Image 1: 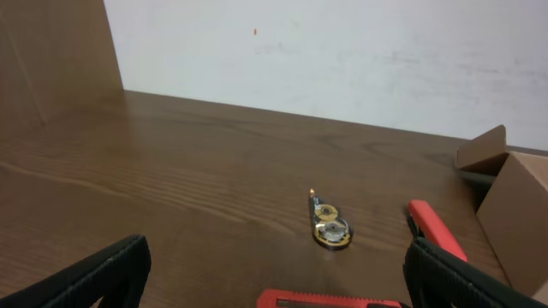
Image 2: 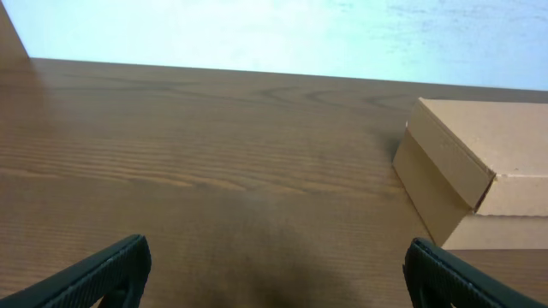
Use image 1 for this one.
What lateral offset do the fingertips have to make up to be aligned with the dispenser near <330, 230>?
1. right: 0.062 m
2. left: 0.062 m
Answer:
1
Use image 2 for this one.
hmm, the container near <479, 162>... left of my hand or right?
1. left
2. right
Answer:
2
